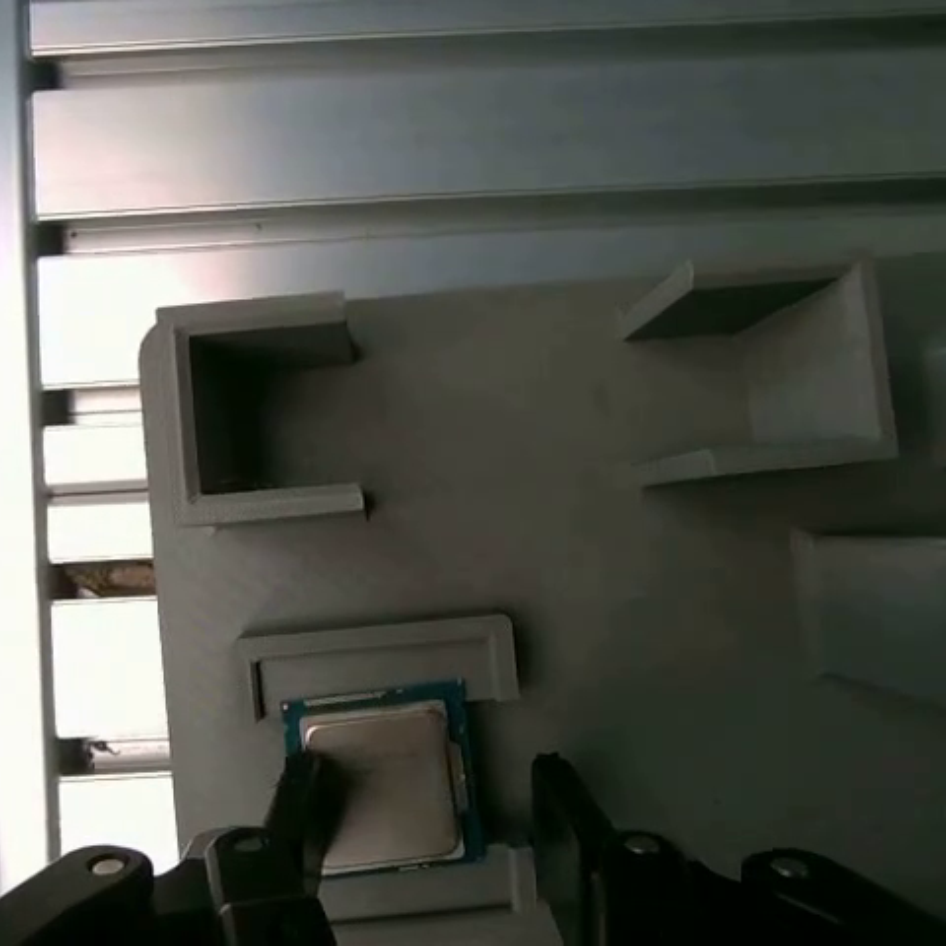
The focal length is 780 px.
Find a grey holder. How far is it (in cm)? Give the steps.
Position in the image: (801, 326)
Edges: (745, 272), (767, 470)
Size in the image = √((767 − 745)² + (470 − 272)²) = 199 px
Real size ≈ 3.5 cm
Distance from the camera = focal length × real size / size in the image = 780 × 3.5 / 199 = 13.7 cm
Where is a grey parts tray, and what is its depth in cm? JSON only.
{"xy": [493, 414], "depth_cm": 17.2}
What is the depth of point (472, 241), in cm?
18.2
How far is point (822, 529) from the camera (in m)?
0.172
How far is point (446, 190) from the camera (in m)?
0.182
